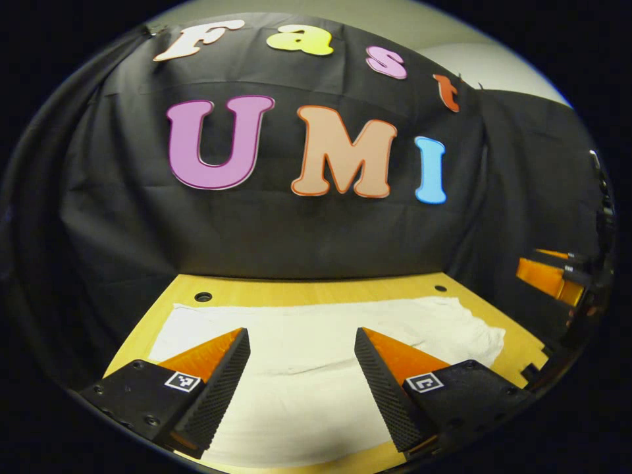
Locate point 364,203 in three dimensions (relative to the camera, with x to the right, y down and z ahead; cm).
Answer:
(13.2, -10.2, 55.5)

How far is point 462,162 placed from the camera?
548mm

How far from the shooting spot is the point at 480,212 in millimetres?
570

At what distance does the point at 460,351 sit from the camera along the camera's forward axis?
29.9 centimetres

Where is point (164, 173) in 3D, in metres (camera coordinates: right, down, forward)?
(-0.377, -0.185, 0.406)

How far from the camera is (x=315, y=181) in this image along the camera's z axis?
1.636 feet

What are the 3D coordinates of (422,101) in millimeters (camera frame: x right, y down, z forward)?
(353, -500, 480)

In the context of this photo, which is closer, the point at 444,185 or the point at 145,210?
the point at 145,210

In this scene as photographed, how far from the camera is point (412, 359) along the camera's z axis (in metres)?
0.086

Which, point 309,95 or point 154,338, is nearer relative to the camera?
point 154,338

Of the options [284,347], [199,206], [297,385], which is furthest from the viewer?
[199,206]

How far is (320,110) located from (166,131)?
39.2cm

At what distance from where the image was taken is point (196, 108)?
363 mm

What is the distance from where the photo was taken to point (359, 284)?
61.8cm

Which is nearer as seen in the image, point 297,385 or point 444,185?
point 297,385

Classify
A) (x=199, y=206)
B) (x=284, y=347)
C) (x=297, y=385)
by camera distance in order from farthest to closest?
(x=199, y=206) → (x=284, y=347) → (x=297, y=385)

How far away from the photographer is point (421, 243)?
2.090 ft

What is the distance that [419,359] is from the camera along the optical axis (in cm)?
8.4

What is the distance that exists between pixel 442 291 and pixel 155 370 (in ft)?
2.468

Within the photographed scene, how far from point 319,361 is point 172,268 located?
0.508 meters

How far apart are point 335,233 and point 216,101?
19.95 inches

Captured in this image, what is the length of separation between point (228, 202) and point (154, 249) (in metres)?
0.285

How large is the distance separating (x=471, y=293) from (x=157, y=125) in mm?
1134
